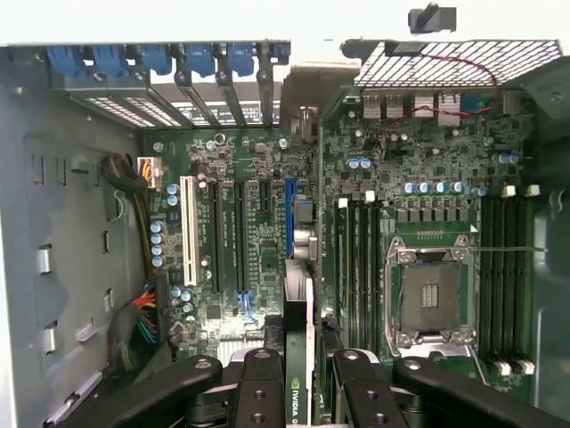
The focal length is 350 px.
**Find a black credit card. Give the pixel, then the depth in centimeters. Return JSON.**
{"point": null, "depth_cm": null}

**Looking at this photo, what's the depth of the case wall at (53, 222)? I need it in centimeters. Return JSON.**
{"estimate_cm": 17.4}

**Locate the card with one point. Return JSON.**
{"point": [298, 358]}

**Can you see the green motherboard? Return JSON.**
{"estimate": true}

